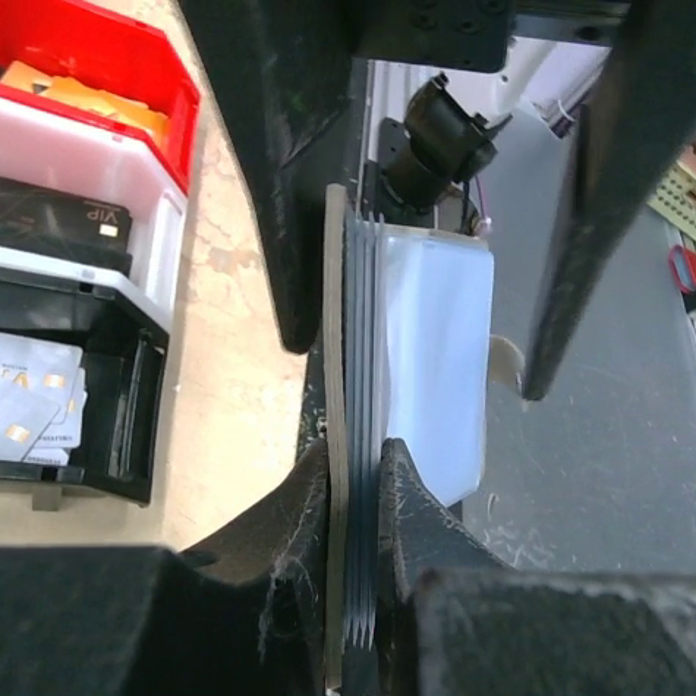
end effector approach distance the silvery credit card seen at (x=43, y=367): 0.156 metres
